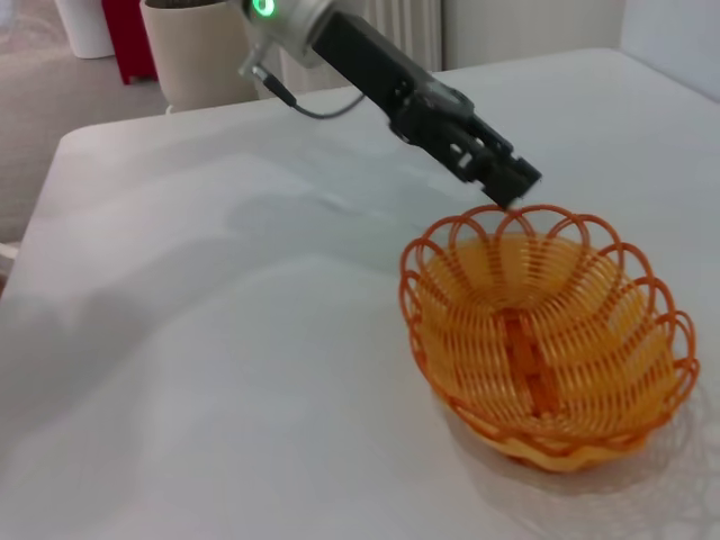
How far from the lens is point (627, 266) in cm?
40.1

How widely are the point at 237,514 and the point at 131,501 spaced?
49mm

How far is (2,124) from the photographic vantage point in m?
2.006

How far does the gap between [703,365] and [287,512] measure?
207mm

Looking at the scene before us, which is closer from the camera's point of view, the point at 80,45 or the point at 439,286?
the point at 439,286

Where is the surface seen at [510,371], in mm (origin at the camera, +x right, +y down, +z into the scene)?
(69, 48, 330)

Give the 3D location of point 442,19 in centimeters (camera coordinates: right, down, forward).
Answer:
(15.5, -51.8, 141.0)

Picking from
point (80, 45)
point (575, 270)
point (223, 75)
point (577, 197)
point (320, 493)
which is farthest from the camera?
point (80, 45)

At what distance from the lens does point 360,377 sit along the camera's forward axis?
343 millimetres

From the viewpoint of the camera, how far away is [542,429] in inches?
11.72

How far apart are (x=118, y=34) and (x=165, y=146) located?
1.821 metres

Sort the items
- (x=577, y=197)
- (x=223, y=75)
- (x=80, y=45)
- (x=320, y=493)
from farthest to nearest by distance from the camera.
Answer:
(x=80, y=45) → (x=223, y=75) → (x=577, y=197) → (x=320, y=493)

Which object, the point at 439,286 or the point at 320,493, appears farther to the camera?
the point at 439,286

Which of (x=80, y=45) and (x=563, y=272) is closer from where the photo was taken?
(x=563, y=272)

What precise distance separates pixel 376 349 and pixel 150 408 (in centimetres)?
11.7

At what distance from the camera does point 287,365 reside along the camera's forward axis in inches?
13.97

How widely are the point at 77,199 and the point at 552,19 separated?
0.671m

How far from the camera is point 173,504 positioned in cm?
28.9

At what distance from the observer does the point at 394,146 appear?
0.572m

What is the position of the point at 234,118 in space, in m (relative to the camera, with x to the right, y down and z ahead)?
(-0.128, -0.148, 0.659)

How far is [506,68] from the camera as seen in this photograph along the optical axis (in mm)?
709

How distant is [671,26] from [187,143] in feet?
1.497

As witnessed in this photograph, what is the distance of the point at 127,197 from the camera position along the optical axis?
0.535 metres
